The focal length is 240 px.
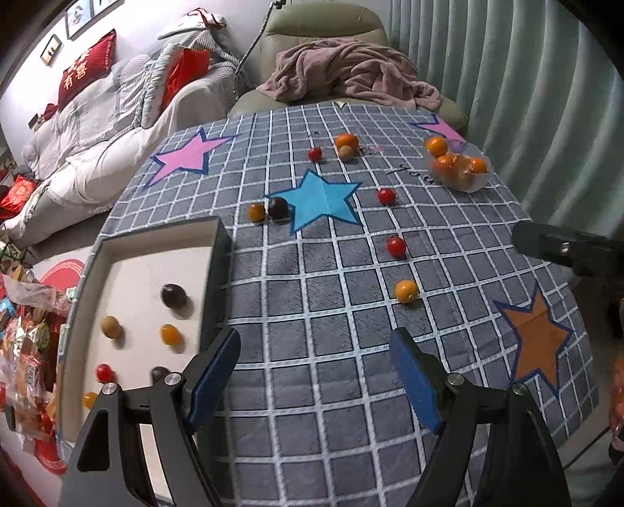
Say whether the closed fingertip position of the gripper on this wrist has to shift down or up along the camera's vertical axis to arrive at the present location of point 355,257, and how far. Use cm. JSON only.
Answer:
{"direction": "up", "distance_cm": 4.5}

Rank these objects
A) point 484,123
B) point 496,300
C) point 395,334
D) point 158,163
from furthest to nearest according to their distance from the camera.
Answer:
point 484,123 → point 158,163 → point 496,300 → point 395,334

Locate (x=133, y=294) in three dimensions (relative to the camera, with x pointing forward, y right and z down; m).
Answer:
(0.232, -0.221, 0.034)

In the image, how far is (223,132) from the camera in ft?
1.530

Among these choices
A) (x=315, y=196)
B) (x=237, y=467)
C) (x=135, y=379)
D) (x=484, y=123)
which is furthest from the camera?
(x=484, y=123)

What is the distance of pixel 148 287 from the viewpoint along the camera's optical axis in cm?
23.7

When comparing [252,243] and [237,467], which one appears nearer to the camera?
[237,467]

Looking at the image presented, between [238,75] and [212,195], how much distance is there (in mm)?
1268

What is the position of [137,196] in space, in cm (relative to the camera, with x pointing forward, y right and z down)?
(35.2, -33.6, -13.4)

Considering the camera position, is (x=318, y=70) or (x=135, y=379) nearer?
(x=135, y=379)

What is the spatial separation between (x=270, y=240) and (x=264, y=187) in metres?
0.104

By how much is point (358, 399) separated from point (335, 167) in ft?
1.047

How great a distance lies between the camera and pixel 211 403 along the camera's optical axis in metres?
0.074

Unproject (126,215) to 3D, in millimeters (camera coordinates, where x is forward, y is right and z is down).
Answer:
(322, -334, -90)

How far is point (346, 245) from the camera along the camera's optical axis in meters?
0.263

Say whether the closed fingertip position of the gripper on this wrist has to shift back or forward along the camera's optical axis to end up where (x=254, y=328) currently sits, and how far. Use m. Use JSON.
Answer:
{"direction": "forward", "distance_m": 0.082}

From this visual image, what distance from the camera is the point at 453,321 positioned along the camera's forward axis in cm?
20.6

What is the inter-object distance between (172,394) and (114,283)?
0.945ft

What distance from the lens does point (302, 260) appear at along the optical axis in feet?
0.834

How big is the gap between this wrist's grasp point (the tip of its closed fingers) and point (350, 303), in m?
0.101

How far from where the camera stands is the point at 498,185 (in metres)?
0.328

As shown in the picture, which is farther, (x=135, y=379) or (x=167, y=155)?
(x=167, y=155)

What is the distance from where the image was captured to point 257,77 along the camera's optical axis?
107.9 cm

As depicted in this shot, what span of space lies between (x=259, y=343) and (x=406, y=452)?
0.162 m

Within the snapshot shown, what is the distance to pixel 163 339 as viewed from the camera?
18.9 cm

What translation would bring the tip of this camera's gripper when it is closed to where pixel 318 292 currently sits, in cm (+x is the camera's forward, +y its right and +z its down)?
(10.2, 0.4, -1.0)

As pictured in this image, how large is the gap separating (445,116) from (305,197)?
2.740 ft
